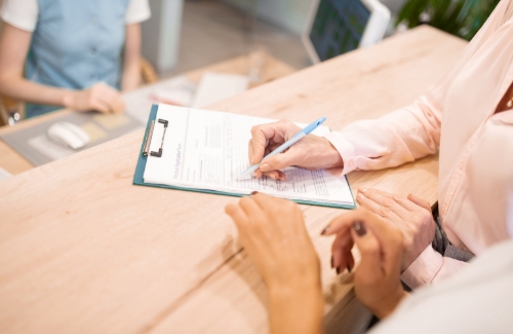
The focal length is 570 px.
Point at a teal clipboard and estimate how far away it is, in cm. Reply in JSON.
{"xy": [144, 160], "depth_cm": 70.0}
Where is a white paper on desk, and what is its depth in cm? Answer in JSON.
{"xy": [228, 158], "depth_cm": 73.1}
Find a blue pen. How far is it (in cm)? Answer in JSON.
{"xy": [285, 145], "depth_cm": 71.0}
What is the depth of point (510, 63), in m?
0.74
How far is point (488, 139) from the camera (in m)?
0.70
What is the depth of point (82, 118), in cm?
100.9
